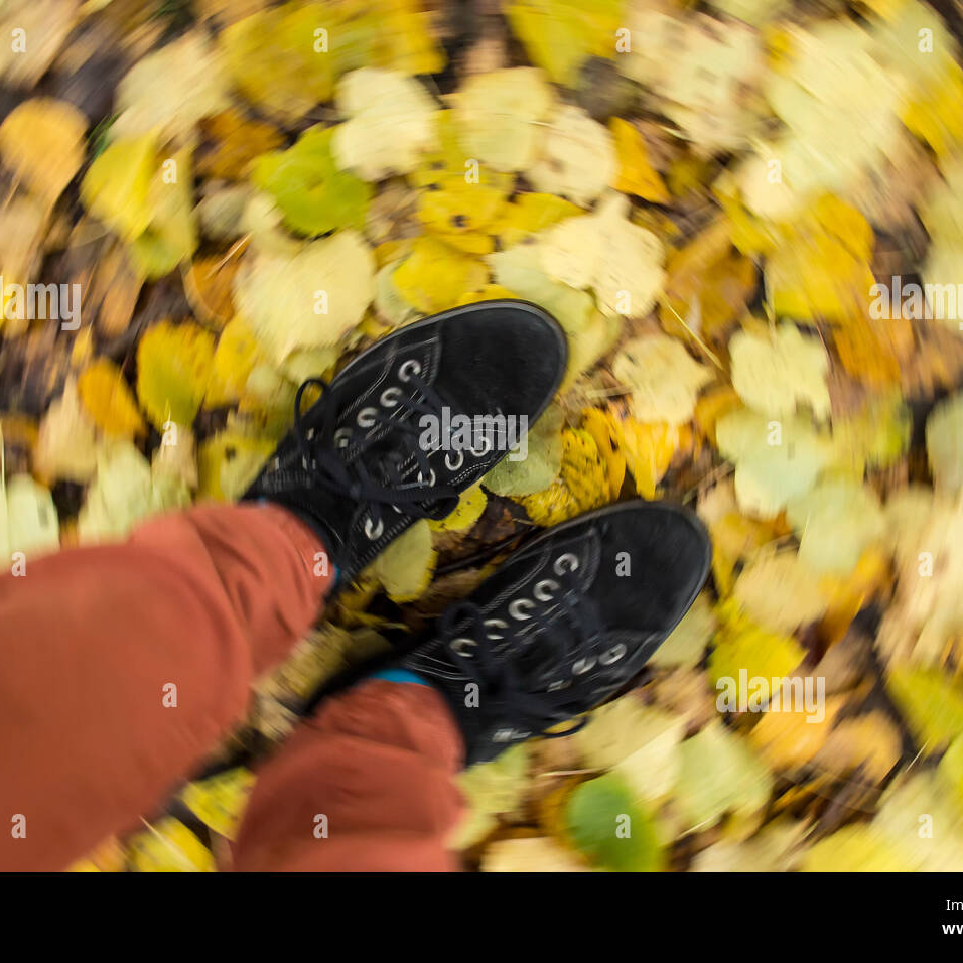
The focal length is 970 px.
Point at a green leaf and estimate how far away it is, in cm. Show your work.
Pixel: (312, 186)
Edge pixels: (267, 153), (364, 226)
Apparent span = √((364 - 267)² + (226 - 153)²) = 121 px
Actual span ≈ 7.6 cm
Distance from the camera = focal length · actual span / apparent span = 970 · 7.6 / 121 = 60.9 cm
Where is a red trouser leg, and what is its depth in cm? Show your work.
Pixel: (359, 788)
Edge pixels: (233, 863), (455, 727)
Apparent span = √((455 - 233)² + (863 - 727)²) = 260 px
Actual span ≈ 14.4 cm
Distance from the camera = focal length · actual span / apparent span = 970 · 14.4 / 260 = 53.7 cm
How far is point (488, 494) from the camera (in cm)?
66.5
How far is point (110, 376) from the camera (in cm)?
62.1
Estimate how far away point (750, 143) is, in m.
0.590
